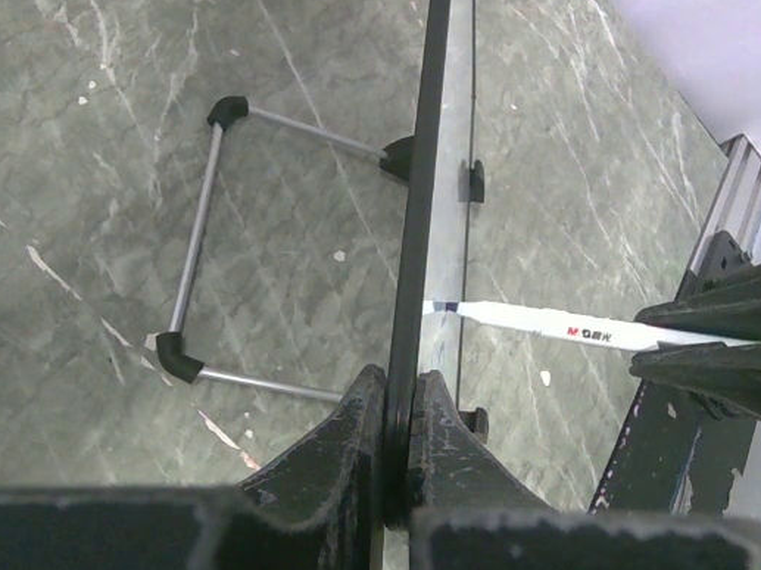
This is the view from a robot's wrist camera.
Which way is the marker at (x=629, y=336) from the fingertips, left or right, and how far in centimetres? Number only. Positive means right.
7.3
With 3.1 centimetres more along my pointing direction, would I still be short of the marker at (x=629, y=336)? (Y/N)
Y.
